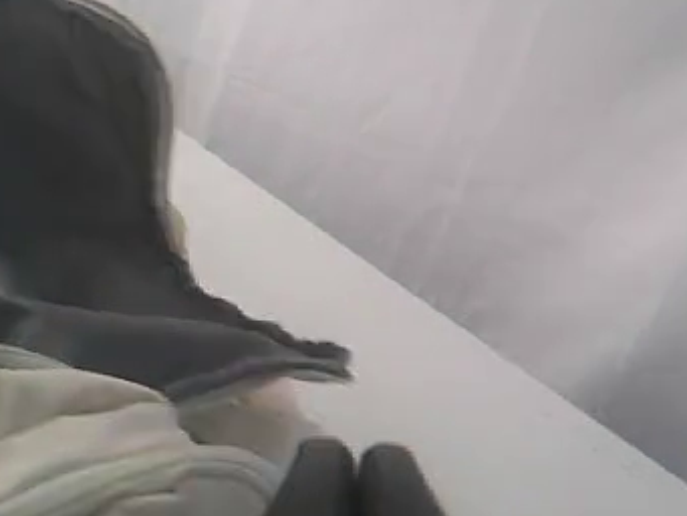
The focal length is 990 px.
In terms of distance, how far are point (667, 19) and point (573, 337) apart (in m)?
0.282

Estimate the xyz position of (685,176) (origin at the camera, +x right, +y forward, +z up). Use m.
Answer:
(0.274, 0.793, 0.065)

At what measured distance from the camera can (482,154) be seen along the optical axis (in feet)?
2.976

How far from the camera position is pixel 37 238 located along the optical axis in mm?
524

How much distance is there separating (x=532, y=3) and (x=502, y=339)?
0.306 m

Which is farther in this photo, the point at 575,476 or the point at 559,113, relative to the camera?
the point at 559,113

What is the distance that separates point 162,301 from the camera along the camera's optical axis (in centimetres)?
54.6

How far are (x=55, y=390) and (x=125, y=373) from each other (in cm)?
8.3

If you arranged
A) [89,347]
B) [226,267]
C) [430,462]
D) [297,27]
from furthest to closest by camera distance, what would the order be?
[297,27] → [226,267] → [430,462] → [89,347]

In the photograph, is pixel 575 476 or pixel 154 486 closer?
pixel 154 486

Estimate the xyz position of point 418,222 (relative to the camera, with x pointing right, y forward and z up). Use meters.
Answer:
(0.073, 0.966, 0.034)

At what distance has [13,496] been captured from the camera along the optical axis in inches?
10.31

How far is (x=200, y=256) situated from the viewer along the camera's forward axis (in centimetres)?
80.1

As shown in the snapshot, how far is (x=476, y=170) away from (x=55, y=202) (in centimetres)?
47.1

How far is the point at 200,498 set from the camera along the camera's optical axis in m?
0.272

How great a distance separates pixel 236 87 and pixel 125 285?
0.578 metres

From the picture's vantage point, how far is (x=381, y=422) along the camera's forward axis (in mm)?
679

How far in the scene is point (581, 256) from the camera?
864mm

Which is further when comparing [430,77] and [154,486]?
[430,77]

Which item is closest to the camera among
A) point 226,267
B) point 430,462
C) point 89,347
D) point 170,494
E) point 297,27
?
point 170,494

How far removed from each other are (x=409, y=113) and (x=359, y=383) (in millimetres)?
331

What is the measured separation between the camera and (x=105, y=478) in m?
0.273

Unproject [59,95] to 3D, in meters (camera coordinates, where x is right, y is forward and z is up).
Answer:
(-0.151, 0.531, 0.086)
